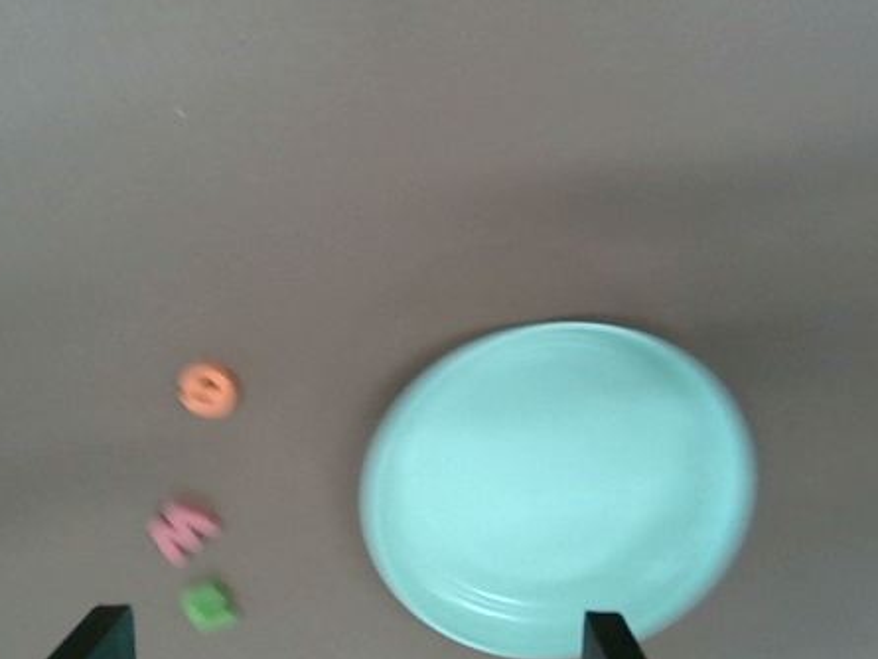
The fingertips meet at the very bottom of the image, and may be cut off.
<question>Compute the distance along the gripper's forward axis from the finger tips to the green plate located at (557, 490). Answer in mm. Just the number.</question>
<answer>247</answer>
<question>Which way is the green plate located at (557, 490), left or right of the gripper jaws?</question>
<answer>right</answer>
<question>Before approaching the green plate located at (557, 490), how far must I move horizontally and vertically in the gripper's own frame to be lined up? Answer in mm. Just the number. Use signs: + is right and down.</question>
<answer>90, 45</answer>
